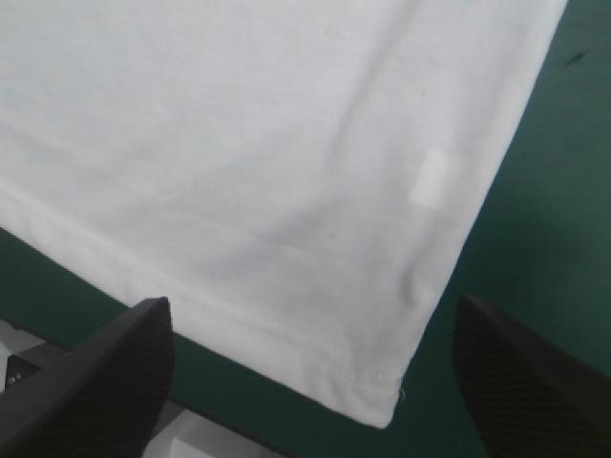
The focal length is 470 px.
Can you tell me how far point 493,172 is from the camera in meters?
0.164

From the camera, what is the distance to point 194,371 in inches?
8.62

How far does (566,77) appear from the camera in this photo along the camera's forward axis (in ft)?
0.505

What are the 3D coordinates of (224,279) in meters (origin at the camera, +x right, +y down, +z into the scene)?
(-0.035, 0.032, 0.205)

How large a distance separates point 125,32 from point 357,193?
0.391ft

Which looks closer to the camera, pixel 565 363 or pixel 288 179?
pixel 565 363

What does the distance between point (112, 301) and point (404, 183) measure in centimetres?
15.0

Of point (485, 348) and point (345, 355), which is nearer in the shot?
point (485, 348)

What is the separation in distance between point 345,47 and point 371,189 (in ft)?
0.173

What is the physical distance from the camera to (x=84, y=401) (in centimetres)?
7.9

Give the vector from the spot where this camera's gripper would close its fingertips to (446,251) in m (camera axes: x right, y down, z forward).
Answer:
(0.051, -0.016, 0.051)

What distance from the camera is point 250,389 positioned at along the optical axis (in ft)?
0.692

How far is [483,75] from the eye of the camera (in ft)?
0.523

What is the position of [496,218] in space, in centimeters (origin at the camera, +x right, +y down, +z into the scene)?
(6.8, 0.4, 16.7)

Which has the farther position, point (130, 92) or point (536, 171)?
point (130, 92)

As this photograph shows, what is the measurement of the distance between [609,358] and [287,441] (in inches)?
5.18

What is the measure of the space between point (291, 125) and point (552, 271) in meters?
0.107

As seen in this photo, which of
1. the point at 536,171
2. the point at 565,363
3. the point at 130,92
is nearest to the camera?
the point at 565,363

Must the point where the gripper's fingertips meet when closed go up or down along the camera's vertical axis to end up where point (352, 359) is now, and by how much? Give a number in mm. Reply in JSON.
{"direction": "down", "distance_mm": 30}

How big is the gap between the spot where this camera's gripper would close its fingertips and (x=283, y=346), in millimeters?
84

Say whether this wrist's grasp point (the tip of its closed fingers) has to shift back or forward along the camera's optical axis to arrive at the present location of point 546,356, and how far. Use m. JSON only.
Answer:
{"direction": "back", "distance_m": 0.034}

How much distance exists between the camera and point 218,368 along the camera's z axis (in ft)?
0.703

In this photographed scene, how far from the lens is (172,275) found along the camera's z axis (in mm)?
213

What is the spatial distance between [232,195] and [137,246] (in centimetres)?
5.5

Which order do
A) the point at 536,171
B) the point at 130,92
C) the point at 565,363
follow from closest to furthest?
the point at 565,363, the point at 536,171, the point at 130,92

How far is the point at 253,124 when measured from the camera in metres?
0.190

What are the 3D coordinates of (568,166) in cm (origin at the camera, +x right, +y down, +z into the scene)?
(8.8, -1.3, 15.8)
